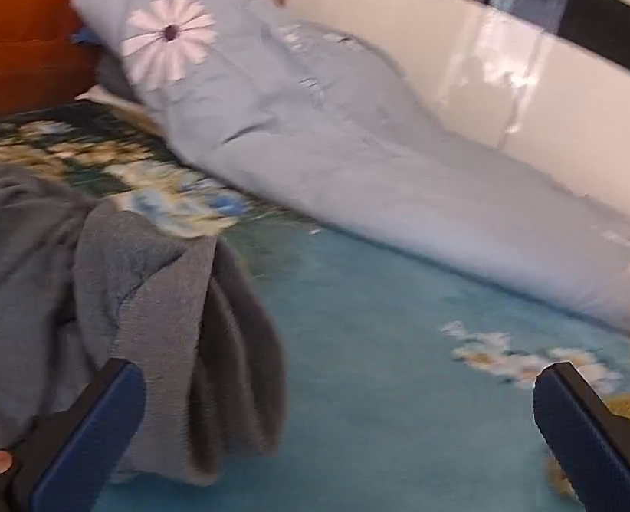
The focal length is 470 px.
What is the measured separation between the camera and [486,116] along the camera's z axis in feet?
5.22

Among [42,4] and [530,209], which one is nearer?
[42,4]

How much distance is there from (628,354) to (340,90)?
27.69 inches

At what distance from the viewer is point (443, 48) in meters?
1.55

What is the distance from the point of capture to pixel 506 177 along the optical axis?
1.04 m

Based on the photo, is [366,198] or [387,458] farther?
[366,198]

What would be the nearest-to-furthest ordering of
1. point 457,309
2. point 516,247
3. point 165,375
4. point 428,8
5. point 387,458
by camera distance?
1. point 165,375
2. point 387,458
3. point 457,309
4. point 516,247
5. point 428,8

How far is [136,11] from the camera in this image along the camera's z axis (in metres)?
0.55

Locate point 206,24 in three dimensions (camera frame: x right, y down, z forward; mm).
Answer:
(-163, -338, 625)

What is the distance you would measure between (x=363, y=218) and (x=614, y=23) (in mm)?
1540

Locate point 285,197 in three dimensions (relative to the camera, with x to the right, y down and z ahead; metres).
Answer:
(-0.038, -0.074, 0.600)

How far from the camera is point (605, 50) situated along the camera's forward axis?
1.40 meters

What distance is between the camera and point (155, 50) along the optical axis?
57.1cm

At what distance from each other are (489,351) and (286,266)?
21.7cm

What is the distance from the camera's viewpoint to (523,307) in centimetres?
54.4

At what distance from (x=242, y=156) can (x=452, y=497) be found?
489mm

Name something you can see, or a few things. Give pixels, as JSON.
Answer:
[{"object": "light blue daisy-print duvet", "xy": [366, 152]}]

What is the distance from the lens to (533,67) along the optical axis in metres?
1.50
